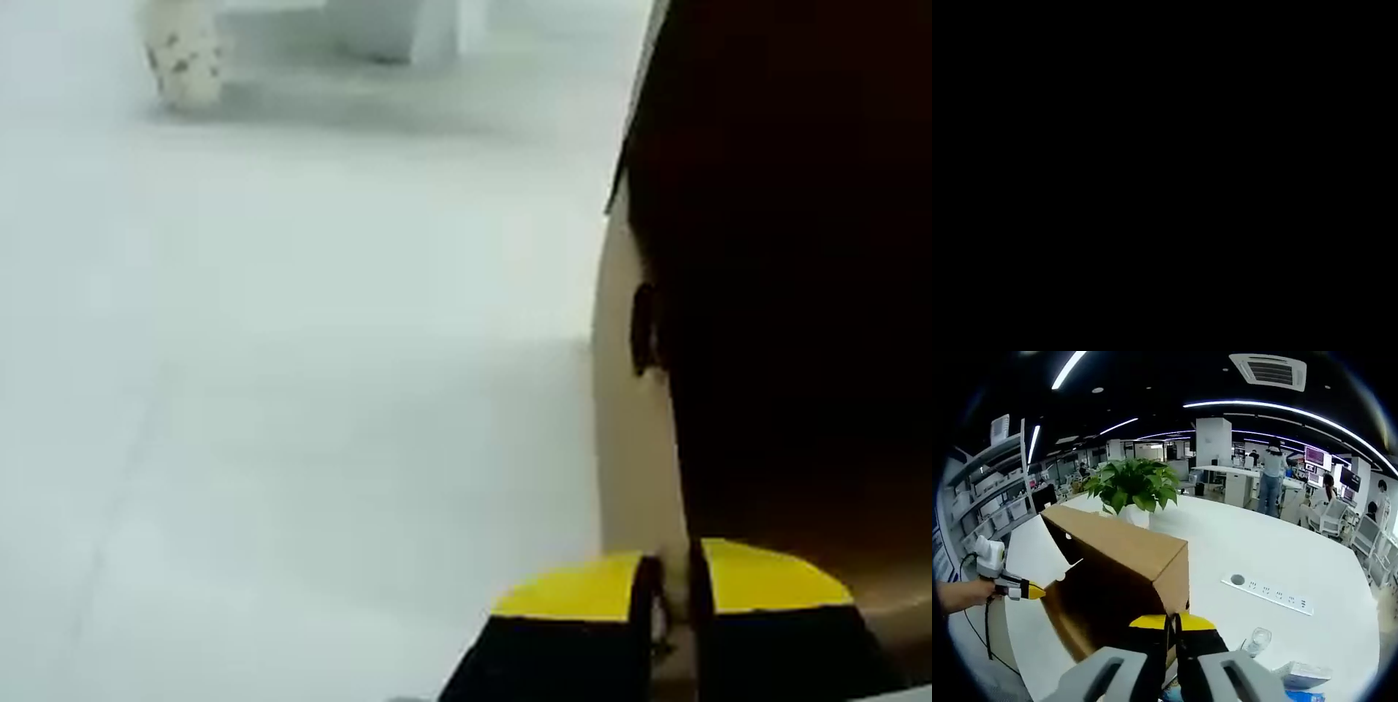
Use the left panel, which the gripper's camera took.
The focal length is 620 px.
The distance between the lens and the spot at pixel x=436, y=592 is 7.7 in.
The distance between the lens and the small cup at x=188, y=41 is 14.5 in.
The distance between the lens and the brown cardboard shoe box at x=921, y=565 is 6.6 in.
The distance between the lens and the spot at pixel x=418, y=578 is 7.8 in.
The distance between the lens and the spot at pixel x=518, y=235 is 12.1 in.
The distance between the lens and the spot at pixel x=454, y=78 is 16.8 in.
